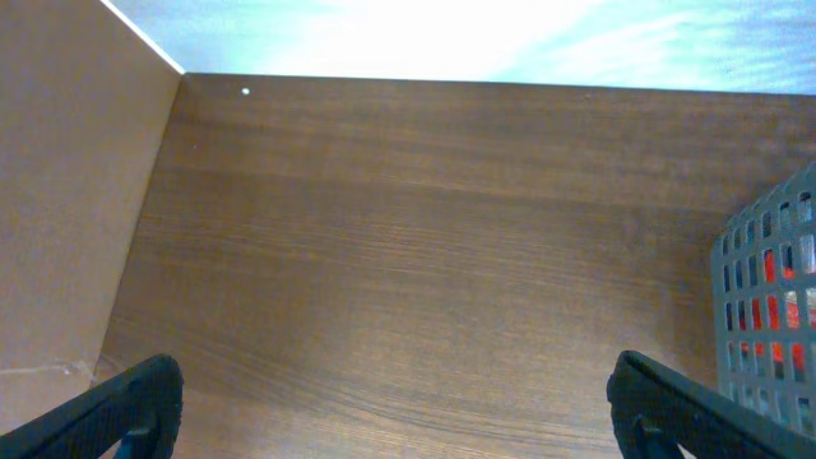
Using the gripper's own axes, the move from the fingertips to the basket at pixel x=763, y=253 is 30.0 cm right, 9.8 cm down and 23.5 cm forward.
